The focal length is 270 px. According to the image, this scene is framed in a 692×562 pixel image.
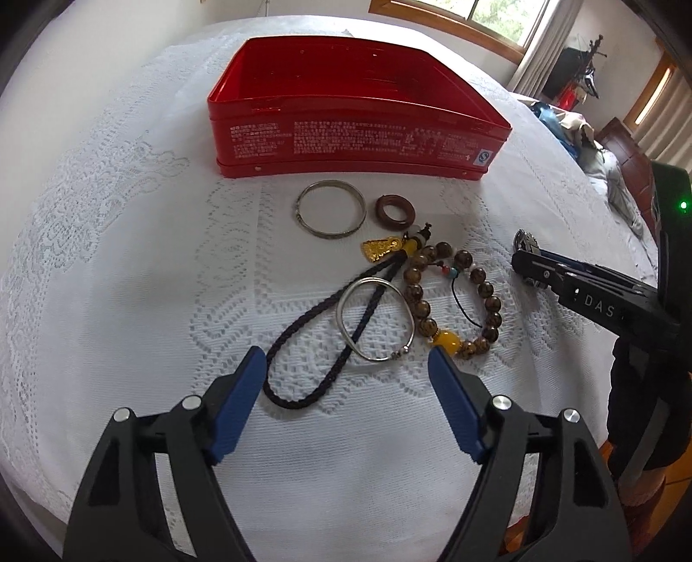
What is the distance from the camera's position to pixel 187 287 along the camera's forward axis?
142 millimetres

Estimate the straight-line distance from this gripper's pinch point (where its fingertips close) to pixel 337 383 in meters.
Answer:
0.017

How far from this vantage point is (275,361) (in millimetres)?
133

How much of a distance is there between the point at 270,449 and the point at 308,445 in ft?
0.064

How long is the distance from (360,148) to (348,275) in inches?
3.94

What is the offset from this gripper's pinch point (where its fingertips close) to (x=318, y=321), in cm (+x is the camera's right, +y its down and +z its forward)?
(-1.6, -1.5, 1.5)

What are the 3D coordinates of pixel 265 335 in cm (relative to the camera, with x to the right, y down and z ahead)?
(-4.4, 2.7, 13.8)

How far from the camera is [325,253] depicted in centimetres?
16.6

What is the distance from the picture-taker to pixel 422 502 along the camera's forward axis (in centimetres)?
10.7

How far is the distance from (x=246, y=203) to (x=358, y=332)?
4.68 inches

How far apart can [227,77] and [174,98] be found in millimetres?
176

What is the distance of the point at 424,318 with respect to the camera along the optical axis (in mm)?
148

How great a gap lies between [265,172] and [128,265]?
0.126 metres

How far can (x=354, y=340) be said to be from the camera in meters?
0.143

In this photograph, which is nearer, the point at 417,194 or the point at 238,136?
the point at 238,136

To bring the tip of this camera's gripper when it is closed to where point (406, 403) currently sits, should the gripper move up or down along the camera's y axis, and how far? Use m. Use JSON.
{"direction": "down", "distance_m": 0.029}

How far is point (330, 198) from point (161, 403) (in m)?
0.175

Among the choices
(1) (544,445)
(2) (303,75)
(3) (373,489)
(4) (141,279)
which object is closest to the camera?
(1) (544,445)

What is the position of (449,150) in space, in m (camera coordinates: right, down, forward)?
(0.086, -0.114, 0.192)

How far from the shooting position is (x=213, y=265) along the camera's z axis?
0.495 feet

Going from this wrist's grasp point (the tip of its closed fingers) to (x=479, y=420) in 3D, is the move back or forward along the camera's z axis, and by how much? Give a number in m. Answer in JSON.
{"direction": "back", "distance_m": 0.066}

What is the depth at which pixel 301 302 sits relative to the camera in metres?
0.149

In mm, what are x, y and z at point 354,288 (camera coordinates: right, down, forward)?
(4, 2, 156)

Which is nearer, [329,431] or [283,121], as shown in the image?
[329,431]

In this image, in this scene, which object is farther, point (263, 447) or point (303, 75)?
point (303, 75)

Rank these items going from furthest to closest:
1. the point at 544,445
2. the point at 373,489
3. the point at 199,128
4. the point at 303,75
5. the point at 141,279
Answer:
the point at 303,75 > the point at 199,128 > the point at 141,279 > the point at 373,489 > the point at 544,445

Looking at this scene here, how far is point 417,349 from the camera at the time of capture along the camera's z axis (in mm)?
147
